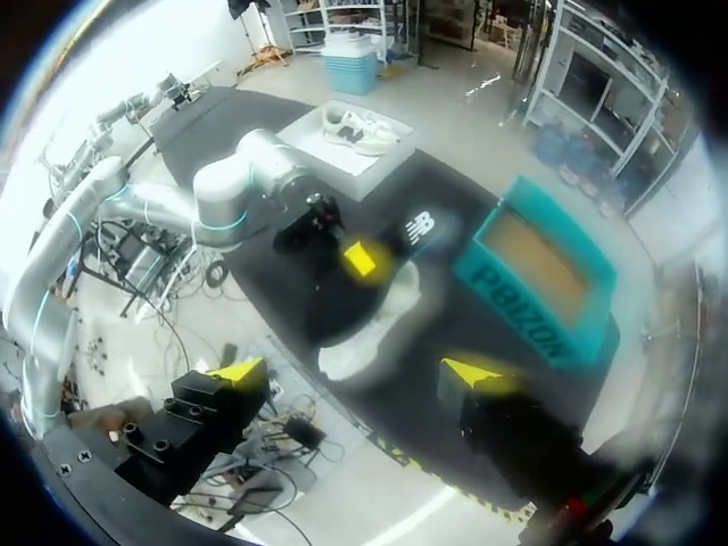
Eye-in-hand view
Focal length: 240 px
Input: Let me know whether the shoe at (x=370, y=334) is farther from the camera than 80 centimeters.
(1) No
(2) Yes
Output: 1
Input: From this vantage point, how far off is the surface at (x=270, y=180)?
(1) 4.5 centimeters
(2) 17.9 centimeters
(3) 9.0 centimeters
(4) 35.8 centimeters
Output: 4
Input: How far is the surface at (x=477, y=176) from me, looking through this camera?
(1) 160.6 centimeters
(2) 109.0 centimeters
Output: 1
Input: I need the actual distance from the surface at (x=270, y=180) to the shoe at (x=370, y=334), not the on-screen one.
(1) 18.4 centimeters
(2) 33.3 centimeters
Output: 2
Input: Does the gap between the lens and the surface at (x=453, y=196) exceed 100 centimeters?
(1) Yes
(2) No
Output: 2
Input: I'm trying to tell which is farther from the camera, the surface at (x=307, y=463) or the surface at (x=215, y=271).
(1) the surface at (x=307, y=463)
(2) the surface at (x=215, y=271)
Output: 2
